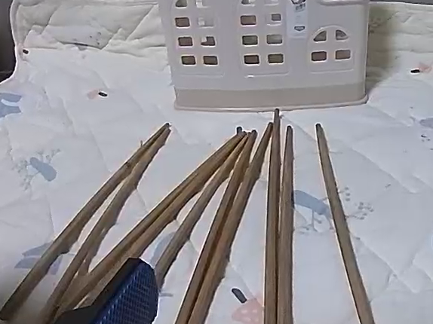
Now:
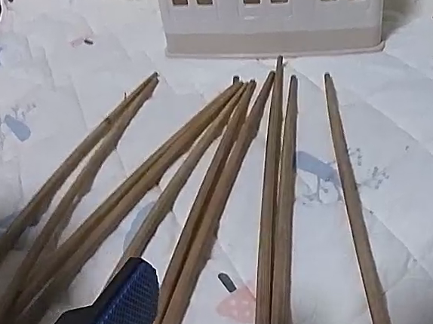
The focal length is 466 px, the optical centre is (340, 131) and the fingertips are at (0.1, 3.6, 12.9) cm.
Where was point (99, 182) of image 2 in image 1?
[123, 217]
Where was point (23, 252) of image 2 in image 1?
[57, 275]
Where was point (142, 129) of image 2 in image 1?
[158, 173]
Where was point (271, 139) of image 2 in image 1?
[272, 179]
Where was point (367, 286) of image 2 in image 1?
[355, 296]
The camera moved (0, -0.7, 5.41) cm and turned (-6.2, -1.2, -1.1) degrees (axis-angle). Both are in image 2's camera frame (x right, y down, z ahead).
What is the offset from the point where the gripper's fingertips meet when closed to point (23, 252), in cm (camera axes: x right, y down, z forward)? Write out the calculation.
In image 1: (57, 275)
Lens distortion: too large to triangulate
Estimated depth ≈ 22.5 cm
Right of the camera ≈ -19.1 cm
Down from the camera ≈ 7.2 cm
Offset = (right, down, depth) - fingertips = (-19.1, 7.2, 22.5) - (0.1, 3.6, 12.9) = (-19.2, 3.6, 9.6) cm
Would closing now pinch that exact spot? no
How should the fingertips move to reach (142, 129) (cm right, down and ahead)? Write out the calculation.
In image 1: (158, 173)
Lens distortion: too large to triangulate
Estimated depth ≈ 31.5 cm
Right of the camera ≈ -14.4 cm
Down from the camera ≈ -0.1 cm
Offset = (right, down, depth) - fingertips = (-14.4, -0.1, 31.5) - (0.1, 3.6, 12.9) = (-14.5, -3.7, 18.6) cm
Would closing now pinch that exact spot? no
